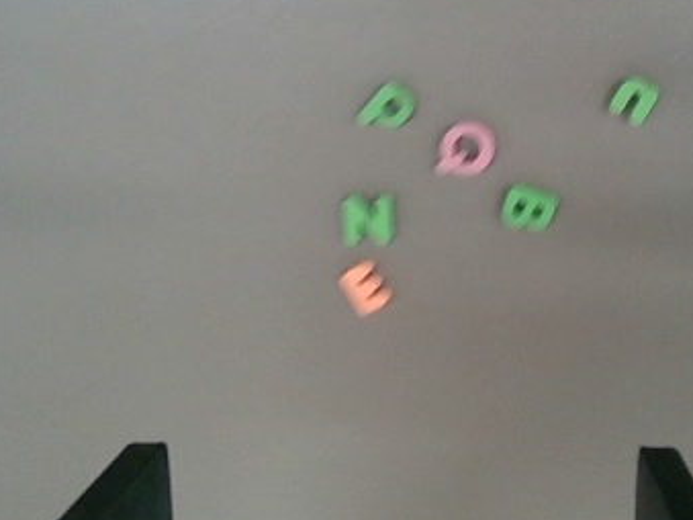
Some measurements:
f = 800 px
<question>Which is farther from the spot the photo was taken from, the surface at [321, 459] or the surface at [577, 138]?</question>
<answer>The surface at [321, 459]</answer>
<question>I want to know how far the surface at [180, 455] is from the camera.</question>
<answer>615 millimeters</answer>
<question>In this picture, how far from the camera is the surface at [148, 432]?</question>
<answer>613 millimeters</answer>
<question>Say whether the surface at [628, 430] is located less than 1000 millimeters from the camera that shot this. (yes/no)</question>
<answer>Yes</answer>
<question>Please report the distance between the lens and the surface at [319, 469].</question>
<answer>600 millimeters</answer>
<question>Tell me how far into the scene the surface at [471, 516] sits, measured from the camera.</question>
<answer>594 millimeters</answer>
